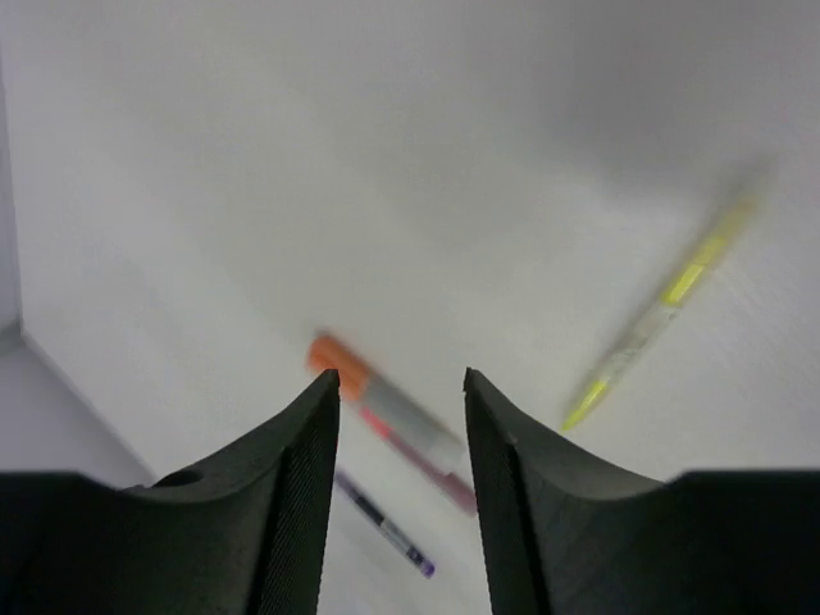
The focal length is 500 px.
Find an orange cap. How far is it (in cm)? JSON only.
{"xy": [326, 355], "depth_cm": 31.6}
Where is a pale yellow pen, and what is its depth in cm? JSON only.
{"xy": [730, 223], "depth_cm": 17.2}
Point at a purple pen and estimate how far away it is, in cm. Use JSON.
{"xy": [391, 532], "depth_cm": 40.5}
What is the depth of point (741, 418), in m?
0.204
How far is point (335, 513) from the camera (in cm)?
45.5
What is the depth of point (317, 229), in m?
0.284
